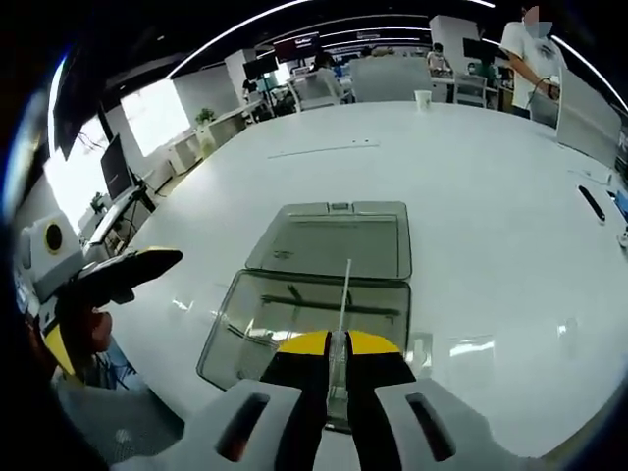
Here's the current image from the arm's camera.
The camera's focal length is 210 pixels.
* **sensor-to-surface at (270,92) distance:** 319.1 centimetres
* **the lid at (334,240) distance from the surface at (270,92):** 428.0 centimetres
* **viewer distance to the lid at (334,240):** 22.4 centimetres
